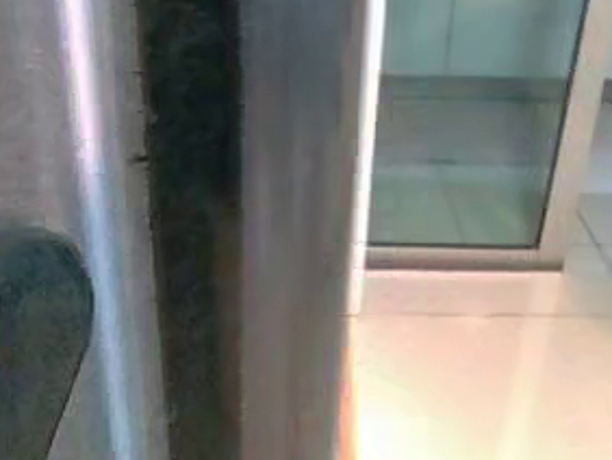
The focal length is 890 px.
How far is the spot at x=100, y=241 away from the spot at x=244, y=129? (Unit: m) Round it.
roughly 0.02m
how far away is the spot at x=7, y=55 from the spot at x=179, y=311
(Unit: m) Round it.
0.04m or so.
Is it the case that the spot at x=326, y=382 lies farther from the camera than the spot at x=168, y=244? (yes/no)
Yes
